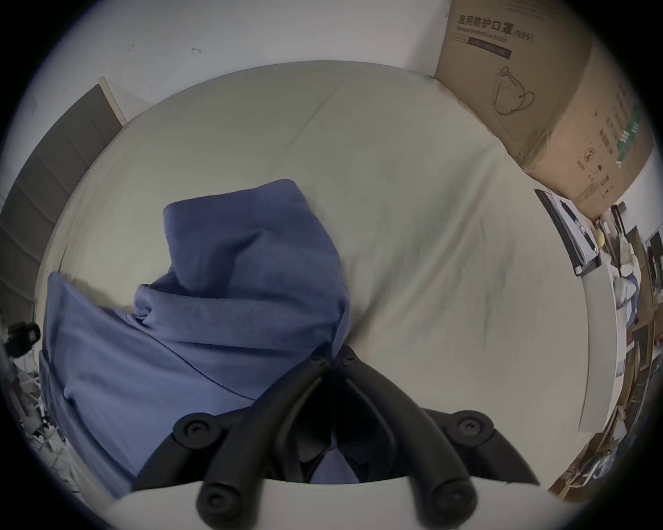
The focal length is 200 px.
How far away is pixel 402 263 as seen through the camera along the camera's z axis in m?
0.137

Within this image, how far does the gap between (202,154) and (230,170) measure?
7.5cm

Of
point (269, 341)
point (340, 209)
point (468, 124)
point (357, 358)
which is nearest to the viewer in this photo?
point (357, 358)

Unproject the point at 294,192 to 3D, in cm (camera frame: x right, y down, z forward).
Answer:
(-3.0, -5.9, 15.1)

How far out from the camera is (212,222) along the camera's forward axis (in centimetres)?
12.2

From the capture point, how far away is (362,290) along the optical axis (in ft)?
0.426

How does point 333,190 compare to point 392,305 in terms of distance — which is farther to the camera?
point 333,190

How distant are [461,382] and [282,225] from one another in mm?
176

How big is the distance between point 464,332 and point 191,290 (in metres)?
0.200

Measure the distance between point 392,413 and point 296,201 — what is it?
147 mm

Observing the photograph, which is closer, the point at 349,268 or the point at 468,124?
the point at 349,268

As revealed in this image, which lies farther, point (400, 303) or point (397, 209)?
point (397, 209)

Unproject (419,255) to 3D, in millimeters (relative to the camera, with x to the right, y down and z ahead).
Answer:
(67, -7, 140)

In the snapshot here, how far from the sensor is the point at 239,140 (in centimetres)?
20.1

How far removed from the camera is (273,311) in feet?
0.386

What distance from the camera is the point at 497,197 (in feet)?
0.568

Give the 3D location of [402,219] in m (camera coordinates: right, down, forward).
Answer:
(0.059, -0.038, 0.153)

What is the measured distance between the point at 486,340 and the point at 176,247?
23.9 centimetres

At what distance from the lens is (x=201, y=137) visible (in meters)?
0.213

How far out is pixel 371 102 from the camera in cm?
24.9

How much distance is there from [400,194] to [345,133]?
11.1 centimetres

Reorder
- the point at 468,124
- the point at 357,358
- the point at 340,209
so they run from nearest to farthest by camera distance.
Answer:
the point at 357,358 < the point at 340,209 < the point at 468,124

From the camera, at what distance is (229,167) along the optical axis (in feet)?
0.586
